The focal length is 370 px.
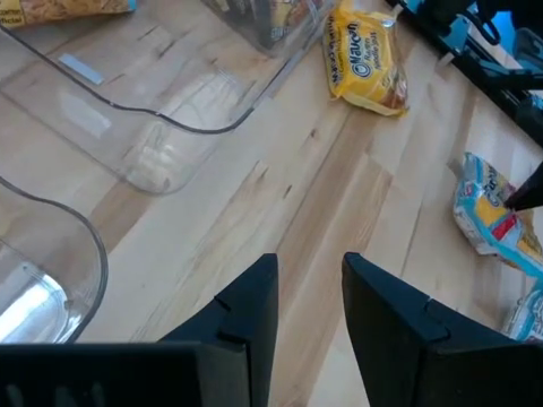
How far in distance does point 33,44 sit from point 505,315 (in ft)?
1.698

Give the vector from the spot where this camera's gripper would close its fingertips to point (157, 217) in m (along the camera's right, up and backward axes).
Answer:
(-0.094, 0.010, -0.157)

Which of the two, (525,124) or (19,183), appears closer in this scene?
(19,183)

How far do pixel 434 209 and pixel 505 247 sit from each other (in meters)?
0.081

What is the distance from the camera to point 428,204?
1.366 feet

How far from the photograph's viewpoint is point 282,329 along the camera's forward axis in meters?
0.276

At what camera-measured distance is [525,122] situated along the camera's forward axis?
60.3 centimetres

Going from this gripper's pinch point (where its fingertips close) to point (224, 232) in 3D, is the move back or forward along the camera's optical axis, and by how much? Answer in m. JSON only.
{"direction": "forward", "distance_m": 0.177}

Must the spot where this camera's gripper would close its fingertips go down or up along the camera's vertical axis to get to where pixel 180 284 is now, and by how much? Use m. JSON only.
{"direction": "down", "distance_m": 0.036}

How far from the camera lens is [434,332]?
0.199 ft

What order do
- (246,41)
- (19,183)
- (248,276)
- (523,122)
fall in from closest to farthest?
(248,276), (19,183), (246,41), (523,122)

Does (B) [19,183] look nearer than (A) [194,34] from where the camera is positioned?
Yes

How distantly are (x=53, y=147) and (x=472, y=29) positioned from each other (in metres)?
0.647

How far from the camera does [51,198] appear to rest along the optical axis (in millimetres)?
238

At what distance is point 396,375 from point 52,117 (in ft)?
0.914

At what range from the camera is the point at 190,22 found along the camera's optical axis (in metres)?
0.360

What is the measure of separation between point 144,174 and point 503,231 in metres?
0.373

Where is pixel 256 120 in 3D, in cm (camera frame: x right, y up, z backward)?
(-1.4, 7.8, -34.7)

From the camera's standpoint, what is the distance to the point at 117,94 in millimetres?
291

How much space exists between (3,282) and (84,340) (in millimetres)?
57

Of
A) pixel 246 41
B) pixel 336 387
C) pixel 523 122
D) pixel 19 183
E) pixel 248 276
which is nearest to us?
pixel 248 276

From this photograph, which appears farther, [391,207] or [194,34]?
[391,207]

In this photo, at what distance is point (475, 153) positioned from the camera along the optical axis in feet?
1.668

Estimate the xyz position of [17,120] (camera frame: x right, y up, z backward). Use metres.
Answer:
(-0.172, 0.056, -0.248)

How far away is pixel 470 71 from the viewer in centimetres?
58.0

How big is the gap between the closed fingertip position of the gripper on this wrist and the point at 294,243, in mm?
204

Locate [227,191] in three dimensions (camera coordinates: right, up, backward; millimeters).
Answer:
(-36, 10, -302)
